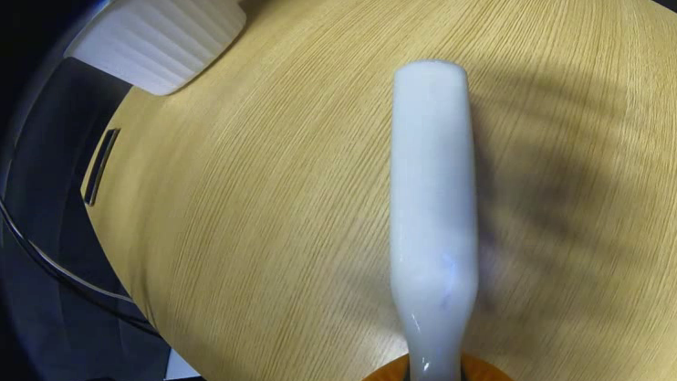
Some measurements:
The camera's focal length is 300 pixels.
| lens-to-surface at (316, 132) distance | 21 centimetres |
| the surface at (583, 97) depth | 14 centimetres |
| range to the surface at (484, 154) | 15 centimetres |
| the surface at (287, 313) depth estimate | 18 centimetres |
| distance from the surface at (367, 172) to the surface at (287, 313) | 12 centimetres |
